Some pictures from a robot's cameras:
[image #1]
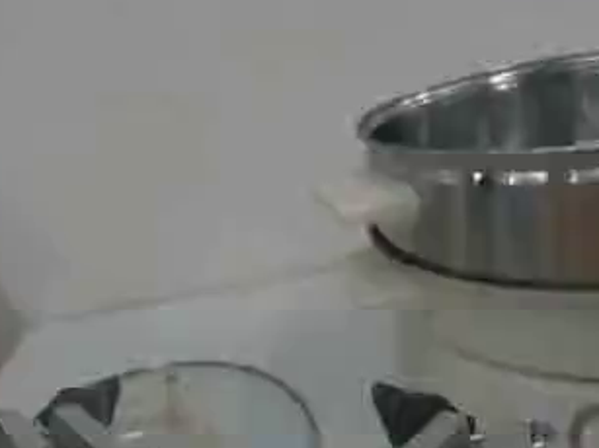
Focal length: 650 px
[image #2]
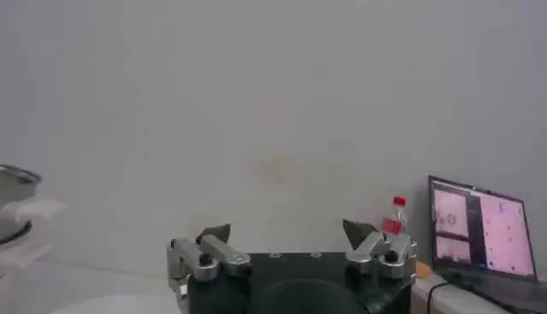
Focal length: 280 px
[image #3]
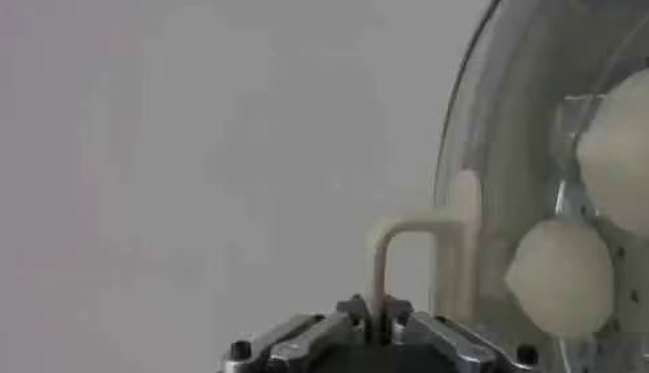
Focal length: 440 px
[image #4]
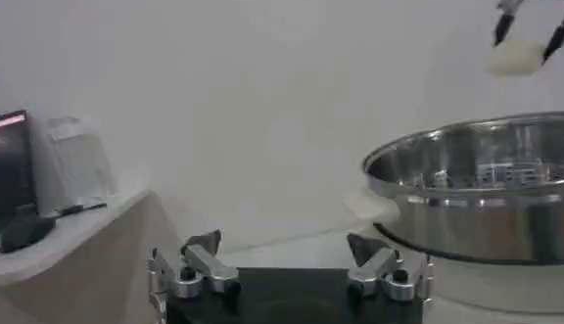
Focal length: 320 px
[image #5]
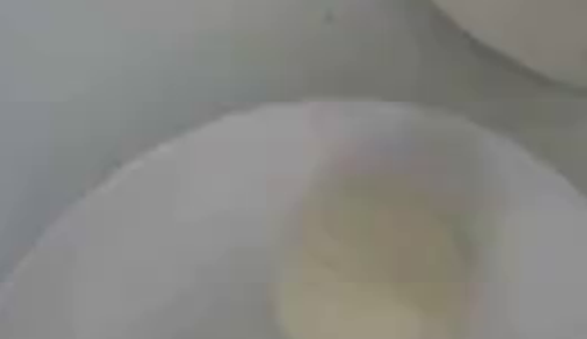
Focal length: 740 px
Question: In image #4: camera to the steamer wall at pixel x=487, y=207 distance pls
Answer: 28.7 centimeters

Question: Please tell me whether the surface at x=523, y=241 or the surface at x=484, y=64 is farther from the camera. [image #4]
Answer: the surface at x=484, y=64

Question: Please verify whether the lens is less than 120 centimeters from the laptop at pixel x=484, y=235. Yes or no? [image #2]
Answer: yes

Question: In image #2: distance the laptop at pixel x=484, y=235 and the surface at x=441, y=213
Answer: 15.8 centimeters

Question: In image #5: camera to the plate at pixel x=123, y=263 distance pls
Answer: 27.4 centimeters

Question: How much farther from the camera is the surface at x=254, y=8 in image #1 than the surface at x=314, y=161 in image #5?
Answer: 40.0 centimeters

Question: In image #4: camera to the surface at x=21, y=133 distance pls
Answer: 74.3 centimeters

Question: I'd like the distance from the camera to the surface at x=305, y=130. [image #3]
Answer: 46.1 centimeters

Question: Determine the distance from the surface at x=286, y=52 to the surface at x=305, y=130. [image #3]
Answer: 8.2 centimeters

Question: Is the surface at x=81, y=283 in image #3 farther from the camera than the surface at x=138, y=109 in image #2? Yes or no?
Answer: no

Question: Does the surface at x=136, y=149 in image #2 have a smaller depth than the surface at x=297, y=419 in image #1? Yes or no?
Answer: no

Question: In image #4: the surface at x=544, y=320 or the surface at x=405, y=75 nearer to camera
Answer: the surface at x=544, y=320

